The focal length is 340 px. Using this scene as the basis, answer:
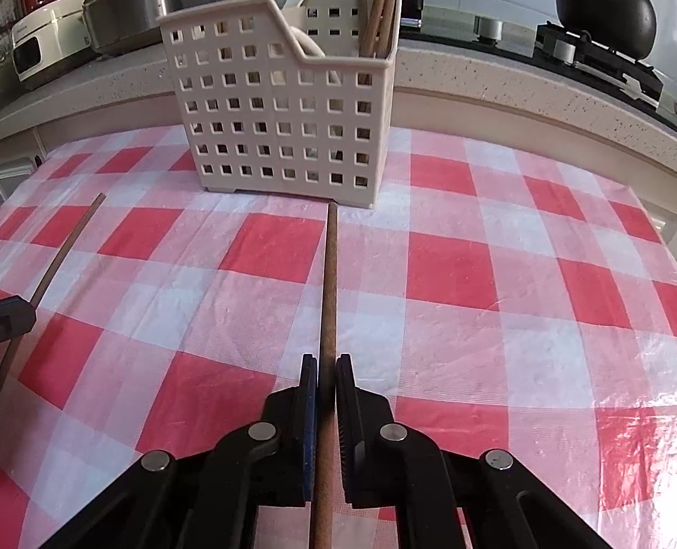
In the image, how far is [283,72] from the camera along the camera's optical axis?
0.173 m

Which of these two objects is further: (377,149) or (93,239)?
(93,239)

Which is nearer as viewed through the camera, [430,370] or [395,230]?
[430,370]

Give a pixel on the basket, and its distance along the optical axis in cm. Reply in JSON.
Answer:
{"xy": [281, 112], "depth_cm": 19.5}

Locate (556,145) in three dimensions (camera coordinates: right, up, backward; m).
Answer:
(0.243, 0.143, -0.300)

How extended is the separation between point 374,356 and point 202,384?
3.35 inches

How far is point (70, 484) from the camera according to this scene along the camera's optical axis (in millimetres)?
103

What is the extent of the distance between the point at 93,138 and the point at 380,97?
1.496ft

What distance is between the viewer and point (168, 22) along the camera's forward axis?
151 millimetres

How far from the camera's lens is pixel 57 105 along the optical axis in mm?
322

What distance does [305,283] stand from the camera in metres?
0.193

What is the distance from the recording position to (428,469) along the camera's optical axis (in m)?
0.061

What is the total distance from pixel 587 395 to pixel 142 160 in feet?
1.416

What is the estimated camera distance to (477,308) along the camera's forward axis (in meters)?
0.182

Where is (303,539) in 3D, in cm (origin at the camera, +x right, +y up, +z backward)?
(-1.2, -10.5, -10.4)

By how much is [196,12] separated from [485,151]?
29.0 centimetres

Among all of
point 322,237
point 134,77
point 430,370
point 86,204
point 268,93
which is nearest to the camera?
point 430,370

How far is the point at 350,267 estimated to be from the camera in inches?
7.96
